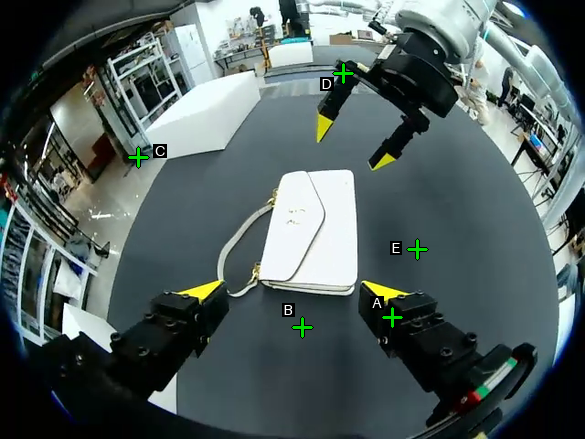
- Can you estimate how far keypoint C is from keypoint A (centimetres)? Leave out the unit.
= 418.6
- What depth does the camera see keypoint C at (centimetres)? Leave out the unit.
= 272.3
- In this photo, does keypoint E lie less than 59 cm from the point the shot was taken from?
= Yes
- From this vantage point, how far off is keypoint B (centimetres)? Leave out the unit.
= 25.4
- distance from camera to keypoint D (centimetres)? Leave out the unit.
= 16.8
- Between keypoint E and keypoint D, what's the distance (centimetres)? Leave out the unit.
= 29.6
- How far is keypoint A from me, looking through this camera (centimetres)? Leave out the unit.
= 7.0
